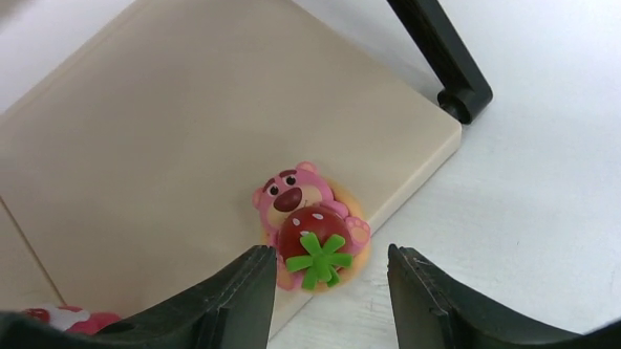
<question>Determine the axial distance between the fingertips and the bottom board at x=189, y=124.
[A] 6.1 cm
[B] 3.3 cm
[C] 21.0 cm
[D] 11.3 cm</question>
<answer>D</answer>
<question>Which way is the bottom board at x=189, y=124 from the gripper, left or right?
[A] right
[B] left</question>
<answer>B</answer>
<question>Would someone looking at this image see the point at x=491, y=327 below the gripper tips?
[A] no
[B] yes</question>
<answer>B</answer>
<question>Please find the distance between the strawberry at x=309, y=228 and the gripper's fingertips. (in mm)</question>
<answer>16 mm</answer>
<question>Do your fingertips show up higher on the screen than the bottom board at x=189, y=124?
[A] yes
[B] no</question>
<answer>B</answer>
